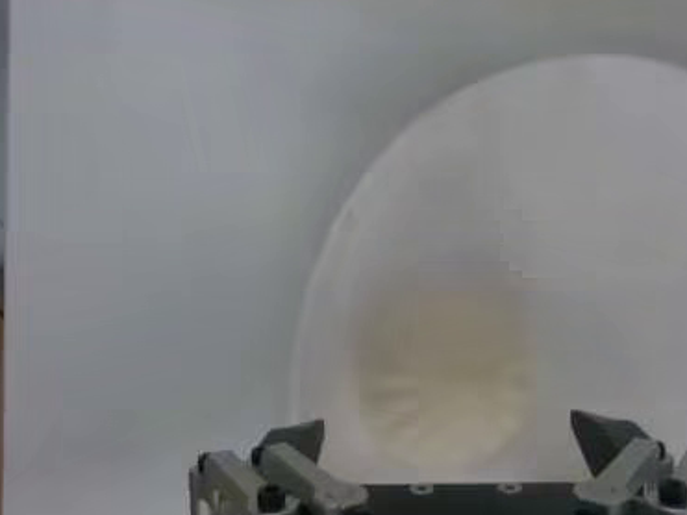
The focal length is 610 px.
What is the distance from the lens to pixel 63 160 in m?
0.287

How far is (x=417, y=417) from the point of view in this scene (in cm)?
28.4

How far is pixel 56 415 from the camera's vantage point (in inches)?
10.91

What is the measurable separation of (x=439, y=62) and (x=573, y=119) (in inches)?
2.81

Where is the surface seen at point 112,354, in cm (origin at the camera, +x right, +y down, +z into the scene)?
(-10.0, 4.3, 28.1)

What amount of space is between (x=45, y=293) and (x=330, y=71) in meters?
0.162

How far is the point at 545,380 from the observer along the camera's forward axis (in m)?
0.290

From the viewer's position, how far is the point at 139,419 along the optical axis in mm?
279

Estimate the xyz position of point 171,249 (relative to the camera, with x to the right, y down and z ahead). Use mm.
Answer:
(-76, -3, 286)

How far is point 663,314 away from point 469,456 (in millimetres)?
125

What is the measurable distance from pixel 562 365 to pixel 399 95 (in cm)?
15.5

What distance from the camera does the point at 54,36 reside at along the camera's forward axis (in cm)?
29.1

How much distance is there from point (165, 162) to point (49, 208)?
0.053 meters

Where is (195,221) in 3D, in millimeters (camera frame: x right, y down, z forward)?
(-66, -16, 288)

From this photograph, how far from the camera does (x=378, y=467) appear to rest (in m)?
0.280

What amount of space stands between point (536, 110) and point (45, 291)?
23.5 centimetres

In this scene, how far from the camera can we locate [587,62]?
0.282 m

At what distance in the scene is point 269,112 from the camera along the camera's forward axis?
29.5 centimetres
